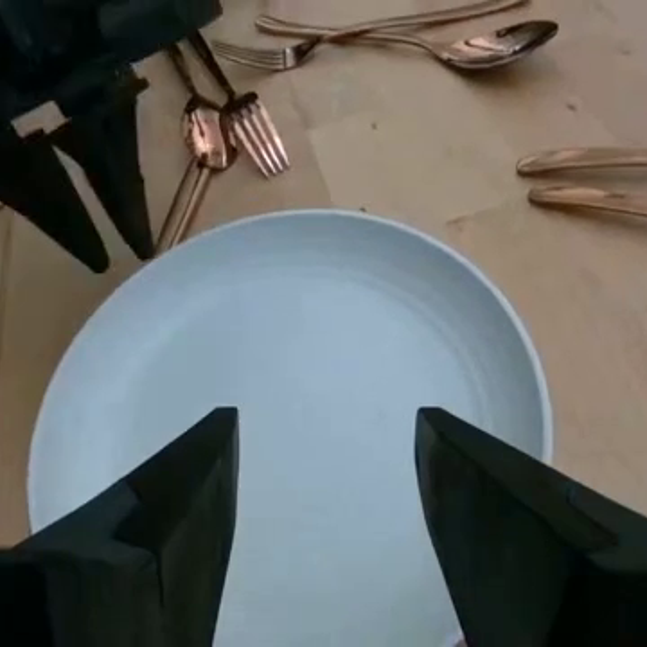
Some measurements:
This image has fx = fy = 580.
Poking the spoon at 491,51 so it drifts away from the fork at 275,60: right or left side, as the camera sees it?
left
If the spoon at 491,51 were pushed a little toward the left edge of the frame, would it get farther from the centre?
no
